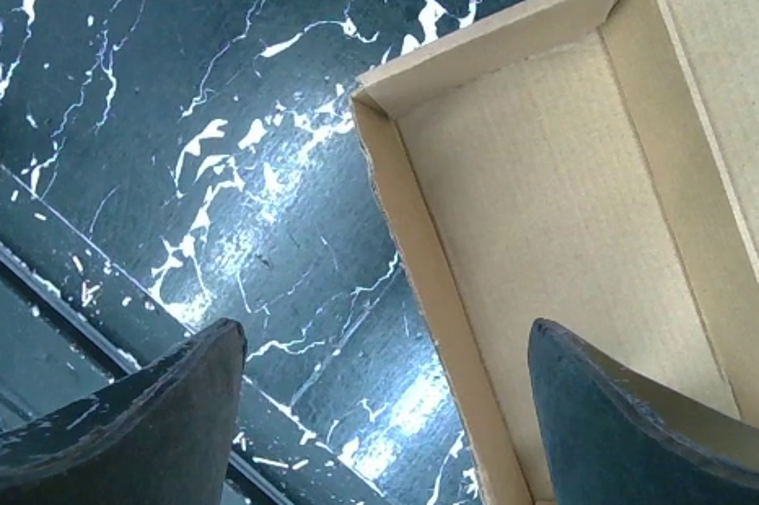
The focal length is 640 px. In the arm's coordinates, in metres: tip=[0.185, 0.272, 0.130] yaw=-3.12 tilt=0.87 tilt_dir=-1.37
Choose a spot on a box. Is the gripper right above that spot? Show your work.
Box: pixel (658, 163)
Going straight down, the gripper lands at: (437, 306)
Offset right in the image ≈ 0.078 m
Offset up in the image ≈ 0.050 m
Image right, in the arm's axes = (cos(yaw), sin(yaw)) = (cos(-3.12), sin(-3.12)) = (-1.000, -0.022)
Image up, in the arm's axes = (-sin(yaw), cos(yaw)) = (0.022, -1.000)
Move = offset right × image right + offset up × image up = 0.078 × (-1.000, -0.022) + 0.050 × (0.022, -1.000) = (-0.077, -0.052) m
Target = tip + move = (0.185, 0.272) + (-0.077, -0.052) = (0.108, 0.220) m
Distance to move = √((-0.077)² + (-0.052)²) = 0.093 m
Lined up (within 0.02 m)? 0.093 ≥ 0.02, so no
